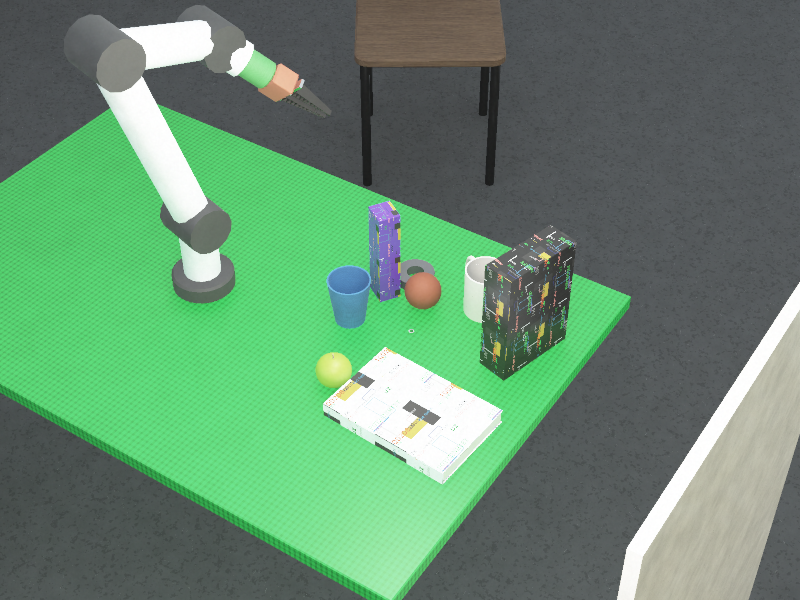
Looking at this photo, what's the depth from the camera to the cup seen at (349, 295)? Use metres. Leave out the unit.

2.23

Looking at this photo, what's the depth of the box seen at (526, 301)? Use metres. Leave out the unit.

2.12

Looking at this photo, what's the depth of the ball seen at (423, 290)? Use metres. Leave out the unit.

2.29

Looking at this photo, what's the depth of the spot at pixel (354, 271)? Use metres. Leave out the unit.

2.29

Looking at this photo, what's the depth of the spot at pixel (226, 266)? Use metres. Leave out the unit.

2.37

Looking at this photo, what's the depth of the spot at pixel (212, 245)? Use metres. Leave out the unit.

2.28

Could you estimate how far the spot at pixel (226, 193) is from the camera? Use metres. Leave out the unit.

2.59

